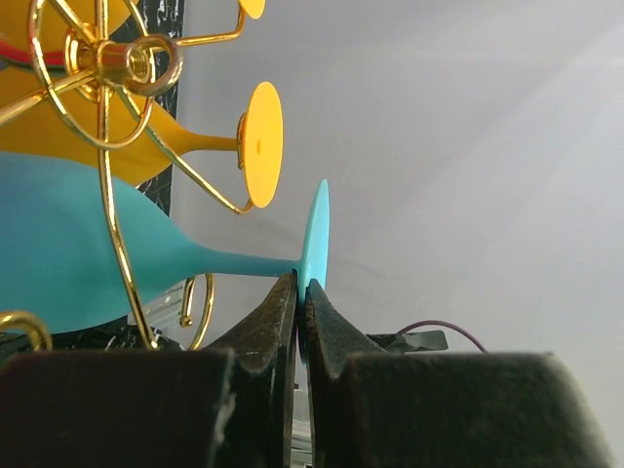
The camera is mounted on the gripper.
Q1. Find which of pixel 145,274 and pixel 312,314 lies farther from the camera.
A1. pixel 145,274

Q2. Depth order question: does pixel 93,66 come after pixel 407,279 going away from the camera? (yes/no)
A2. no

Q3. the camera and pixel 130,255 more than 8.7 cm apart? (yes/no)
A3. yes

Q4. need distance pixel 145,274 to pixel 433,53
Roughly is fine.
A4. 70 cm

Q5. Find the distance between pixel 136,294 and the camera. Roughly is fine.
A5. 15 cm

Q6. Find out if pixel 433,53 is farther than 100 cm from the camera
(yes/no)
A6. no

